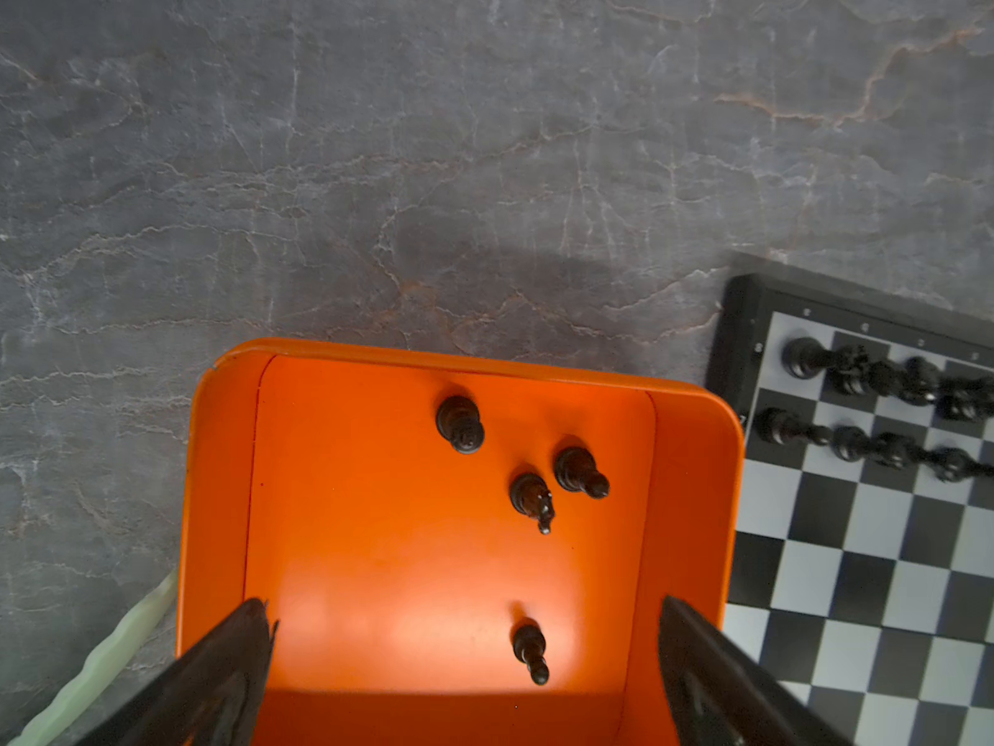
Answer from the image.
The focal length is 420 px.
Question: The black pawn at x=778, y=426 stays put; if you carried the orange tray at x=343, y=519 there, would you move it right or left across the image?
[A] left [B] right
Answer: [B] right

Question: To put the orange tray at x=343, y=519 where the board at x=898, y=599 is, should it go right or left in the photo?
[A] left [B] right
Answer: [B] right

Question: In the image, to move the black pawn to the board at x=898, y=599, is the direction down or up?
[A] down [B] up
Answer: [A] down

